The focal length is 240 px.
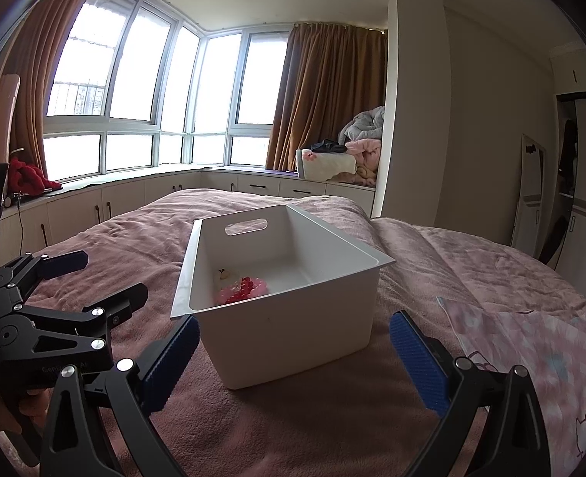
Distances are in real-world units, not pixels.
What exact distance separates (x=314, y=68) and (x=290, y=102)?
43.6 centimetres

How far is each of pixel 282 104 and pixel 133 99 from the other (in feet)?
4.712

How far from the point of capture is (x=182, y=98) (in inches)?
85.00

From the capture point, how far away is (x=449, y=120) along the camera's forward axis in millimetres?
1124

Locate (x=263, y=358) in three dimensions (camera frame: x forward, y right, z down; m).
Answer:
(0.177, -0.025, 0.099)

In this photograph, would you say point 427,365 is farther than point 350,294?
No

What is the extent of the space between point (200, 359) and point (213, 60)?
306.9cm

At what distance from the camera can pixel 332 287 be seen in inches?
6.89

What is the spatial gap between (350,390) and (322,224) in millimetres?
200

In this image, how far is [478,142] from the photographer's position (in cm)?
120.4

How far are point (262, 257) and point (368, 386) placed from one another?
319mm

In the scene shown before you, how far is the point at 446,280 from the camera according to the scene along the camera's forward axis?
1.288 ft

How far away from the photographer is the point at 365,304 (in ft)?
0.642

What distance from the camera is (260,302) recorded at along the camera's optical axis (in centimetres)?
15.8

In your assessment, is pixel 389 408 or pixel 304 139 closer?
pixel 389 408

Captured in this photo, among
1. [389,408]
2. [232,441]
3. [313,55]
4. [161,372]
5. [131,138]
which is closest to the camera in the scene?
[161,372]

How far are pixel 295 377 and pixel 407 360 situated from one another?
5.58 inches

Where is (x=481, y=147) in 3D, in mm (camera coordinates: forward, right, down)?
(1206, 1360, -673)

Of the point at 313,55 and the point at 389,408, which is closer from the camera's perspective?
the point at 389,408

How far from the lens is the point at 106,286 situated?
0.980 feet

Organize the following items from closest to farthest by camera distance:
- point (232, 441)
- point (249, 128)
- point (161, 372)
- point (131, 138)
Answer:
point (161, 372), point (232, 441), point (131, 138), point (249, 128)

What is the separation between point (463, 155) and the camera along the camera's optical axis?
125.9cm

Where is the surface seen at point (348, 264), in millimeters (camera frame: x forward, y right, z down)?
(243, 59, 27)
